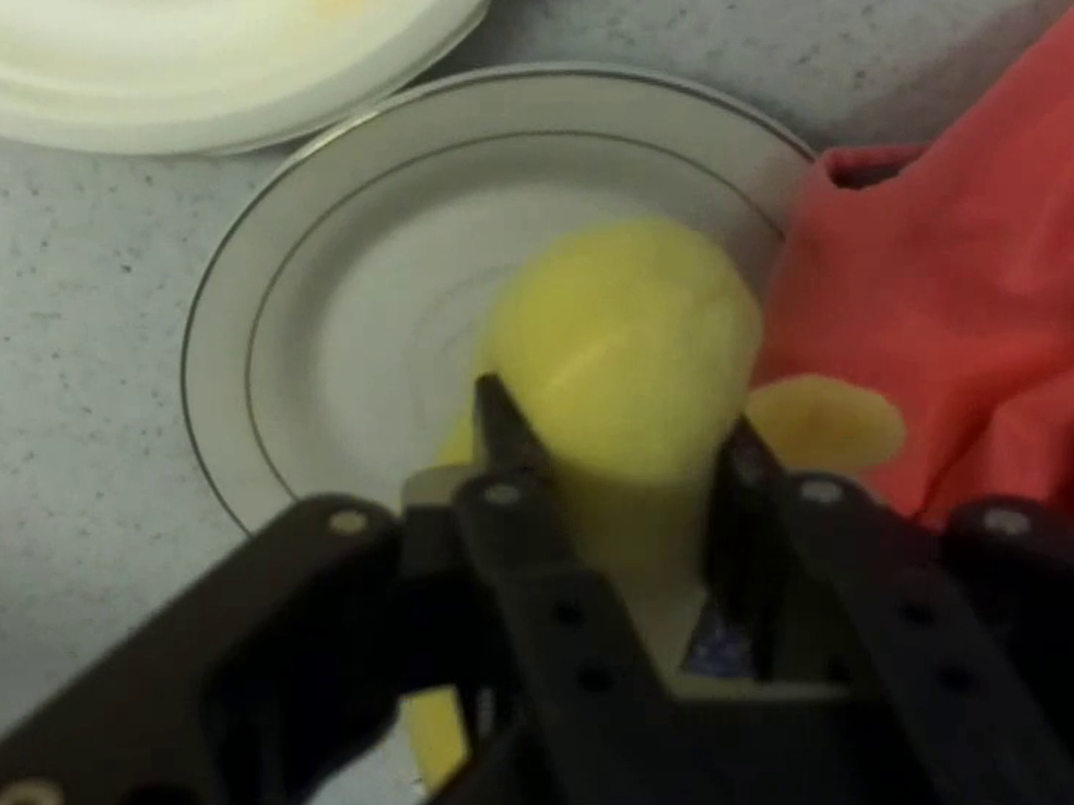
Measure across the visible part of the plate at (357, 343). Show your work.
Physical span ≈ 13.4 cm
Edges: (186, 420), (728, 96)
Span in the image = sqrt((728 - 186)^2 + (420 - 96)^2) = 631 px
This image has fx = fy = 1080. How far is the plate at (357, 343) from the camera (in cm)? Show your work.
Distance from the camera = focal length * physical span / span in the image = 1080 * 13.4 / 631 = 22.9 cm
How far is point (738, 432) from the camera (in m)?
0.147
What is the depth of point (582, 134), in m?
0.207
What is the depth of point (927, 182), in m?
0.187
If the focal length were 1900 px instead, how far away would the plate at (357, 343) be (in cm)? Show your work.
Distance from the camera = focal length * physical span / span in the image = 1900 * 13.4 / 631 = 40.3 cm
